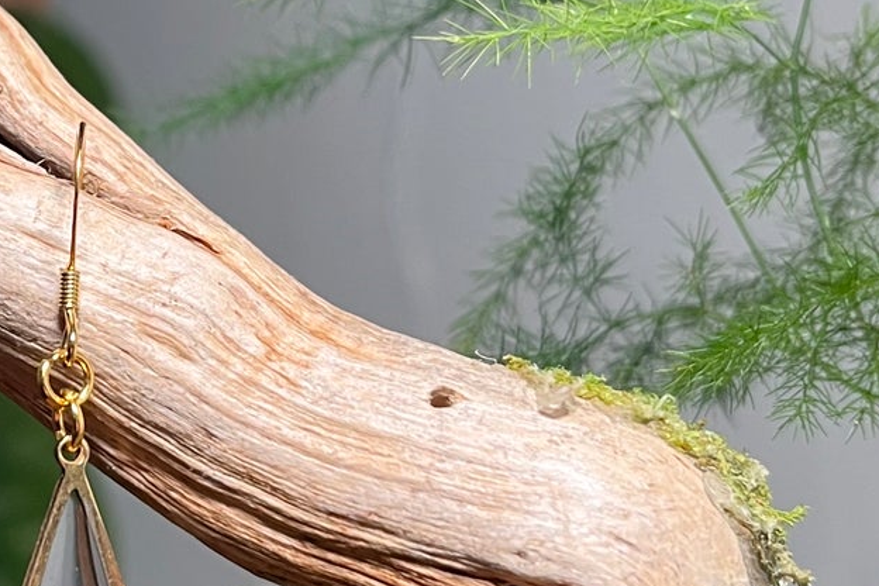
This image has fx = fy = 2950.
measured depth of the moss clump at (723, 475): 0.226 m
camera range to the spot at pixel (479, 475): 0.217 m
distance camera to the spot at pixel (638, 217): 0.317 m
distance camera to the spot at pixel (79, 368): 0.224 m
distance the moss clump at (723, 475) to the spot at pixel (638, 217): 0.093 m
